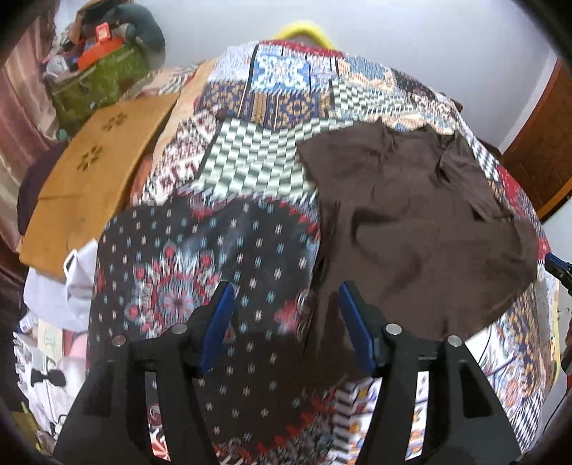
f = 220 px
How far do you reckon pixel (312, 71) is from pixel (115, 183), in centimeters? They're about 48.0 centimeters apart.
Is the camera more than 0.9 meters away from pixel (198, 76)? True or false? False
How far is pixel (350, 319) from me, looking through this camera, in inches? The depth is 3.7 inches.
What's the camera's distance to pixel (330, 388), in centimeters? That's 12.3 centimeters.
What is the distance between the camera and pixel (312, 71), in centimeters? Approximately 41.4 centimeters.
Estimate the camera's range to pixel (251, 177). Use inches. 10.8 inches, roughly.
